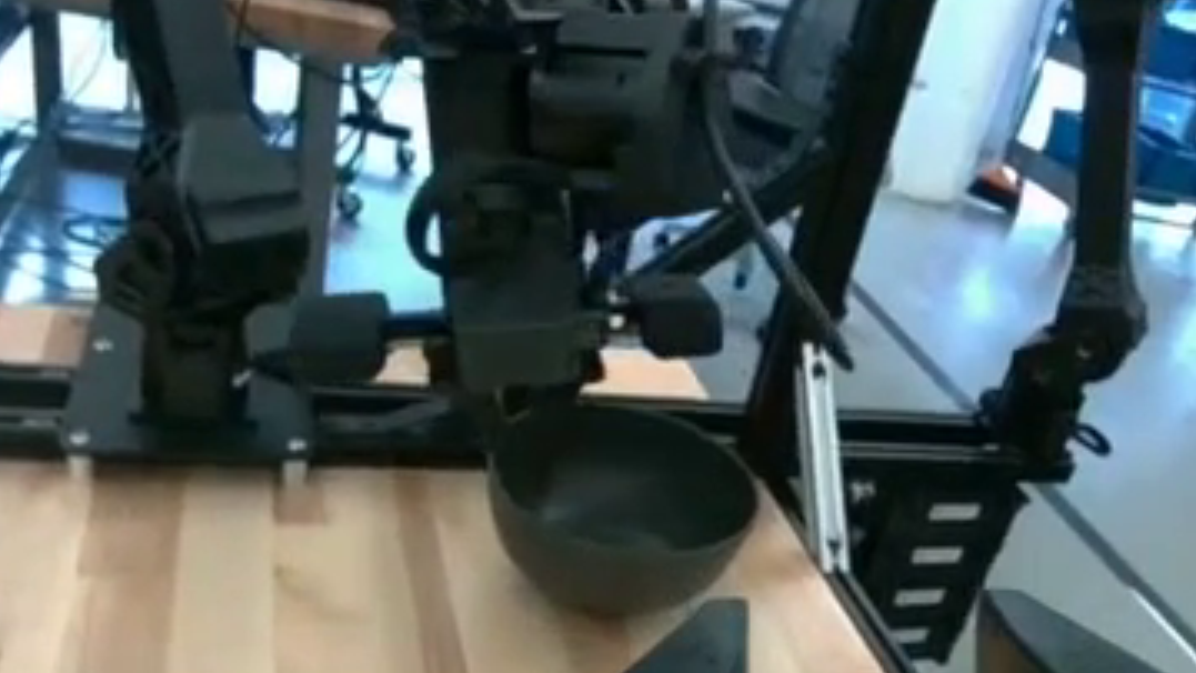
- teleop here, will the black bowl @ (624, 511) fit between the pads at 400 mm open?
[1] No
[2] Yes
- 2
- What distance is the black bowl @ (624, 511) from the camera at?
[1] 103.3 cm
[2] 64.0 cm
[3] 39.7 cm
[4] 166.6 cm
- 2
